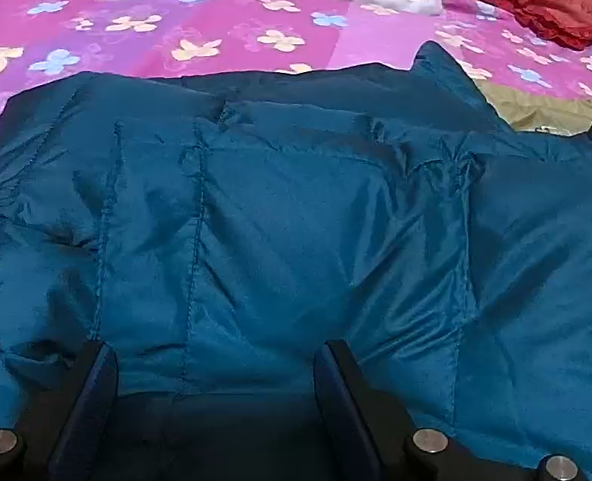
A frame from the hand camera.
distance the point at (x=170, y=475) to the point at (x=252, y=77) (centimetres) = 19.6
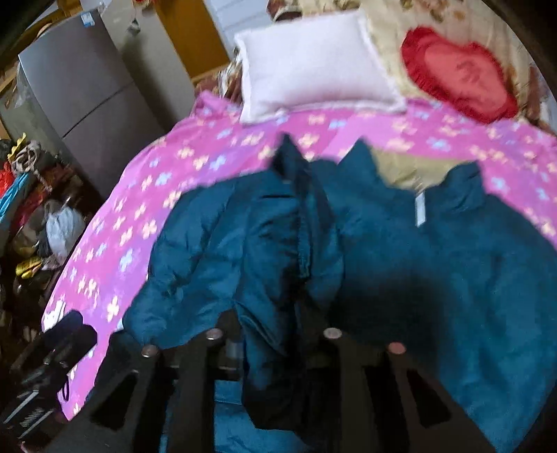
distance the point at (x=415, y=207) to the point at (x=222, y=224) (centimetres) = 20.1
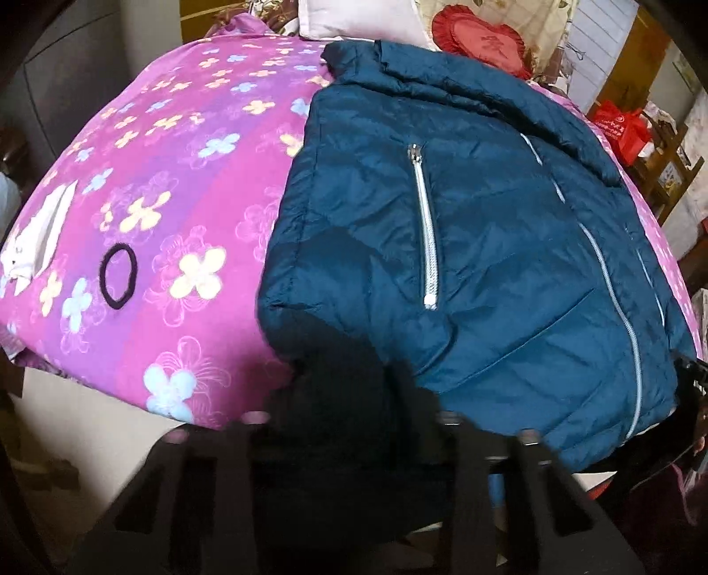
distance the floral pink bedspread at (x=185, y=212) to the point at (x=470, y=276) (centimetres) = 19.2
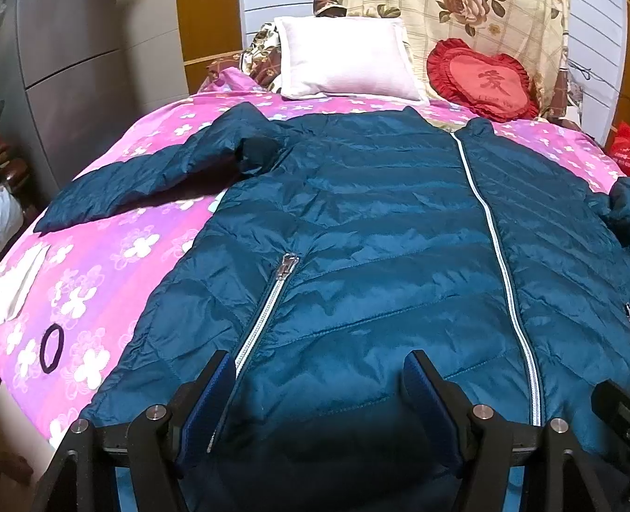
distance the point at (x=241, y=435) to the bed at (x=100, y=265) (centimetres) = 25.2
